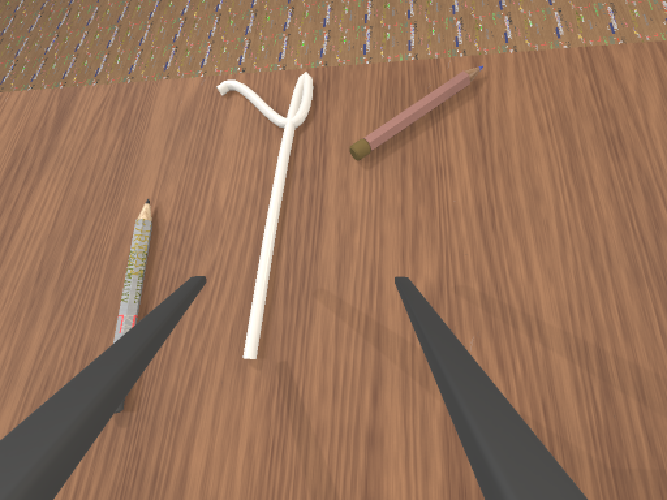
Depth of the pencil at 134,276 from the viewer (inches)? Use a full sentence. Answer: The pencil at 134,276 has a depth from the camera of 6.9 inches.
Please report the distance between the lens and the spot at 537,95. Give it in inches. Use a full sentence. Answer: Measured from the camera, the spot at 537,95 is 7.4 inches away.
How much distance separates the camera from the spot at 232,253 (inches)? Use a full sentence. Answer: Looking through the camera, the spot at 232,253 is about 7.1 inches away.
How far is the spot at 598,98 from me, looking through this camera (inches)? Use a full sentence. Answer: Measured from the camera, the spot at 598,98 is 7.1 inches away.
Quick one: depth of the spot at 534,324 (inches)? Use a full sentence. Answer: The spot at 534,324 is at a depth of 5.7 inches.
In the actual world, the pencil at 134,276 is how far from the spot at 232,253 (inches)? Use a full sentence. Answer: The direct distance between the pencil at 134,276 and the spot at 232,253 works out to 2.3 inches.
What is the depth value of the spot at 496,206 (inches)? Use a full sentence. Answer: Seen from the camera, the spot at 496,206 lies at a depth of 6.6 inches.
